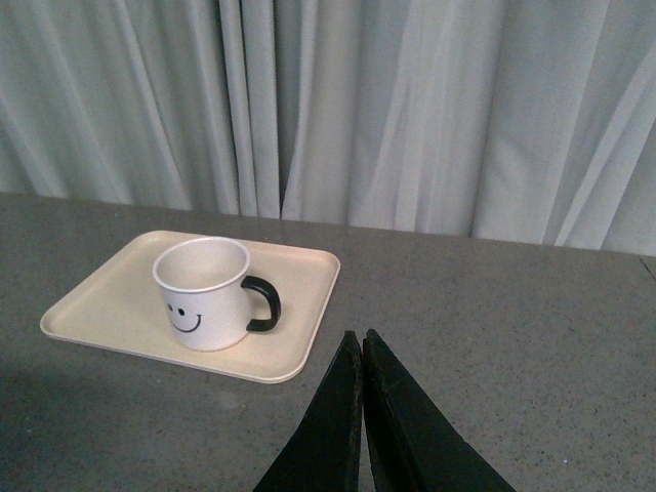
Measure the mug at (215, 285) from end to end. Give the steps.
True size ≈ 11.8 cm
Opposite edges: (198, 238), (236, 342)
Apparent size = √((236 - 198)² + (342 - 238)²) = 111 px
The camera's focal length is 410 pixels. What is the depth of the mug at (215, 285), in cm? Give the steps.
Depth = focal length × true size / apparent size = 410 × 11.8 / 111 = 43.6 cm
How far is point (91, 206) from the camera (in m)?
0.742
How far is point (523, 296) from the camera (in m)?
0.501
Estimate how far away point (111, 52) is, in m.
0.589
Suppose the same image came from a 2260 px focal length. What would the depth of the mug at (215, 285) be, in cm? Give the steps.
Depth = focal length × true size / apparent size = 2260 × 11.8 / 111 = 240.3 cm
